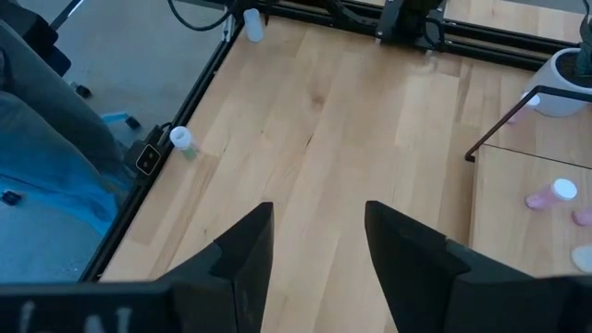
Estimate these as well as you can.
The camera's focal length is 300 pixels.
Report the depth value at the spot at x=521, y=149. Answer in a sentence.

The camera is separated from the spot at x=521, y=149 by 51.8 centimeters.

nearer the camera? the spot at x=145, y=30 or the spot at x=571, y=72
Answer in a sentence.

Of the spot at x=571, y=72 and the spot at x=145, y=30, the one nearer the lens is the spot at x=571, y=72.

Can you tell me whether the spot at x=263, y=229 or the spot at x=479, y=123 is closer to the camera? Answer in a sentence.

Looking at the spot at x=263, y=229 and the spot at x=479, y=123, the camera sits closer to the spot at x=263, y=229.

